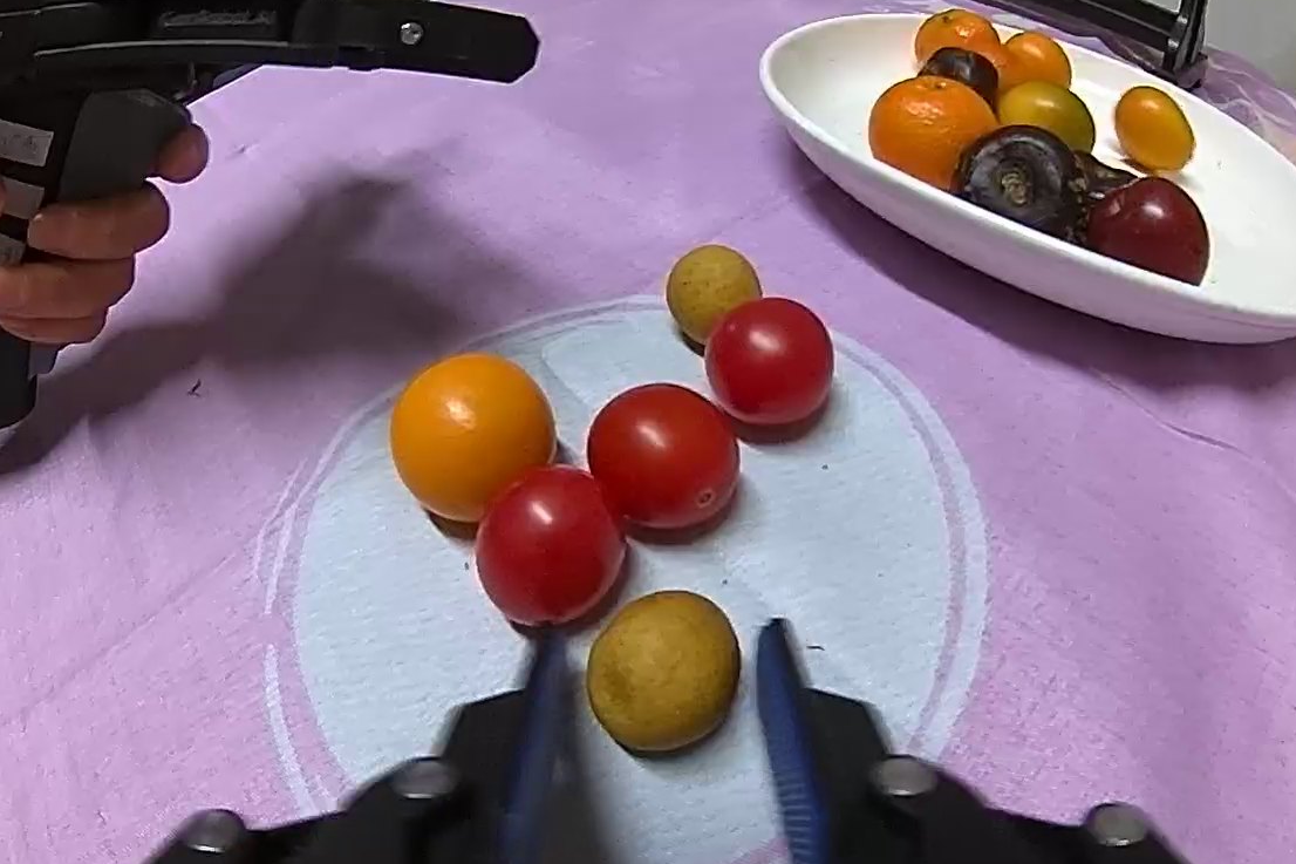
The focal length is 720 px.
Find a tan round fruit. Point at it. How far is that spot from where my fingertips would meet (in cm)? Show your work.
Where the fingertips would meet: at (672, 658), depth ≈ 12.9 cm
Tan round fruit: at (666, 668), depth ≈ 10.8 cm
Ahead = object depth - fingertip depth = 10.8 - 12.9 = -2.1 cm
Right of the fingertips ≈ -0.1 cm
Down from the fingertips ≈ -0.4 cm
Straight-line distance = sqrt(ahead^2 + right^2 + down^2) = sqrt((-2.1)^2 + (-0.1)^2 + (-0.4)^2) = 2.1 cm
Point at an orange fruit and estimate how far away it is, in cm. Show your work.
Pixel: (471, 433)
Opposite edges: (405, 487), (532, 377)
Size in the image = sqrt((532 - 405)^2 + (487 - 377)^2) = 168 px
Actual size ≈ 3.4 cm
Depth = focal length * actual size / size in the image = 720 * 3.4 / 168 = 14.6 cm
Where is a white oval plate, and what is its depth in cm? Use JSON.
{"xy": [1262, 270], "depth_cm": 19.8}
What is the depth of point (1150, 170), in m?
0.26
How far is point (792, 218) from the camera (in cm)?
22.6
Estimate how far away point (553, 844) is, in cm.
10.9
